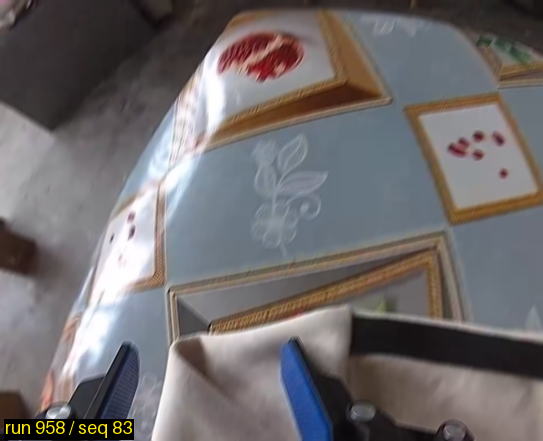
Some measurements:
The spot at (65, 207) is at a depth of 84.6 centimetres.
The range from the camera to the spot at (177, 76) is 90.2 centimetres.
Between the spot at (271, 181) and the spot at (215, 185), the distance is 2.8 centimetres.
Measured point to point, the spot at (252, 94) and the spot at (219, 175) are 5.3 centimetres apart.
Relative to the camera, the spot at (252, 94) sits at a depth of 17.7 centimetres.
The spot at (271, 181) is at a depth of 15.4 centimetres.
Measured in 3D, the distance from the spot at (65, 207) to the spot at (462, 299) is 100.6 centimetres.
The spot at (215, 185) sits 16.2 centimetres from the camera.
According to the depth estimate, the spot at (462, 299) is 11.6 centimetres from the camera.
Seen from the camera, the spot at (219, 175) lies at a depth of 16.3 centimetres.
